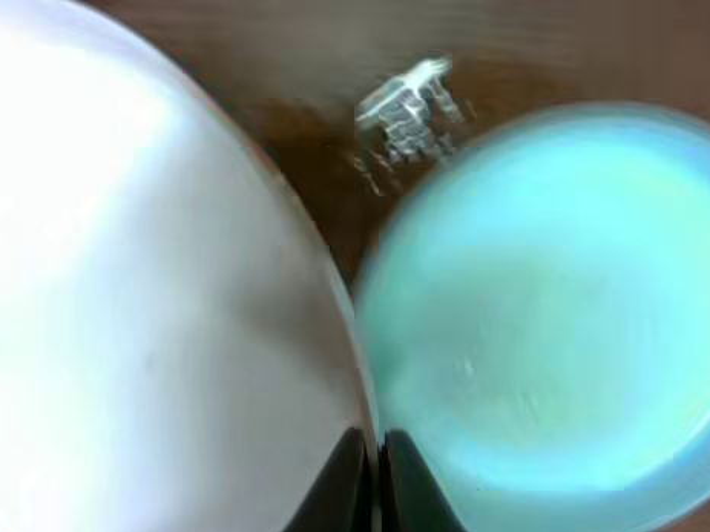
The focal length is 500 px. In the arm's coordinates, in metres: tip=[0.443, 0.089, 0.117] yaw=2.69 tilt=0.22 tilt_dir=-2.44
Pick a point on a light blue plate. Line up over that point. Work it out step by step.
Light blue plate: at (588, 290)
Going straight down, the gripper lands at: (368, 423)
Offset right in the image ≈ 0.100 m
Offset up in the image ≈ 0.002 m
Image right, in the arm's axes = (cos(yaw), sin(yaw)) = (cos(2.69), sin(2.69)) = (-0.900, 0.436)
Image up, in the arm's axes = (-sin(yaw), cos(yaw)) = (-0.436, -0.900)
Move = offset right · image right + offset up · image up = 0.100 · (-0.900, 0.436) + 0.002 · (-0.436, -0.900) = (-0.091, 0.042) m
Target = tip + move = (0.443, 0.089) + (-0.091, 0.042) = (0.352, 0.131) m
Length of the move = √((-0.091)² + 0.042²) = 0.100 m
Lined up before moving (within 0.02 m)? 0.100 ≥ 0.02, so no
